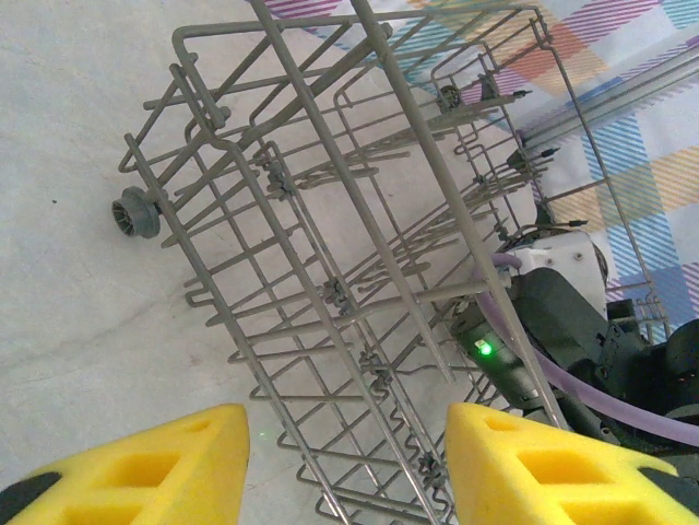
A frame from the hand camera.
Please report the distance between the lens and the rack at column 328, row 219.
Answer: 42.9 cm
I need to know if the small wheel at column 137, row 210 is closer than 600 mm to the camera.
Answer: Yes
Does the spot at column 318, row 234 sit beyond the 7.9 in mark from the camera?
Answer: Yes
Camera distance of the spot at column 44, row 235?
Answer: 26.9 cm
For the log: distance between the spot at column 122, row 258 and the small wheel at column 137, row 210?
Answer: 4.3 cm
